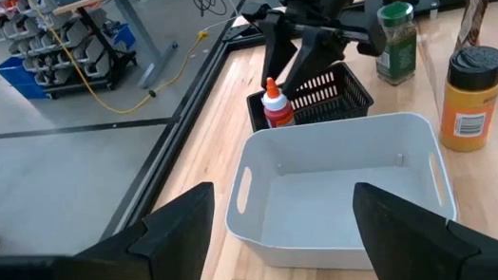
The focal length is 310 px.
Prompt: To keep the black lid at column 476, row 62 from colliding with the red-capped bottle at column 277, row 105, which sideways direction in the image should it not be moved, left or right?
Response: Left.

Prompt: If pixel rows were numbered from the bottom of the photo upward, which of the green jar or the red-capped bottle at column 277, row 105 would sit on a higher-numbered row?
Response: The green jar.

Prompt: If a photographer sorted just the black lid and the green jar into near and far layers, would the green jar go in the foreground or the background?
Response: The background.

Prompt: Sorting the green jar and the orange cap at column 271, row 85 by pixel x in ascending order, which comes first, the orange cap at column 271, row 85 or the green jar?
Response: The orange cap.

Prompt: If x were measured rightward from the left edge, which of the green jar and the image centre would have the higher x, the centre or the object?
Response: The object.

Prompt: Suppose a hand presses on the camera-view left side of the black lid and shoves it sideways; will the black lid go away from the gripper or toward the gripper?
Response: Away from the gripper.

